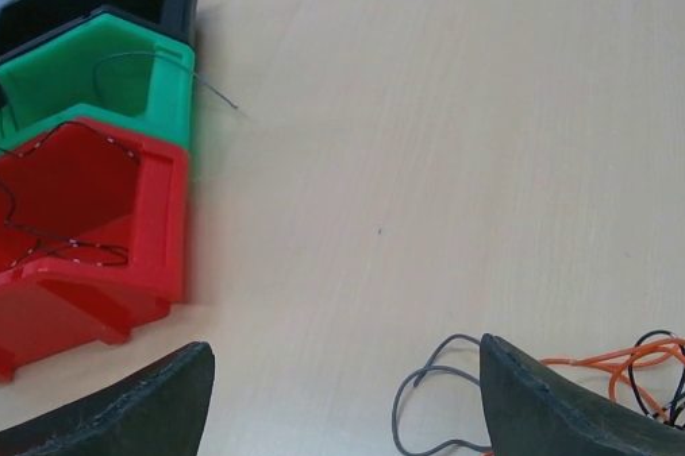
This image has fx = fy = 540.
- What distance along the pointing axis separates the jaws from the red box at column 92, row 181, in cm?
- 19.4 cm
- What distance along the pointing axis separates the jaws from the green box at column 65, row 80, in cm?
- 31.1 cm
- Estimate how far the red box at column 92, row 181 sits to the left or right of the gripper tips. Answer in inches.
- left: 6.7 in
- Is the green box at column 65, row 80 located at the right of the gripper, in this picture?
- no
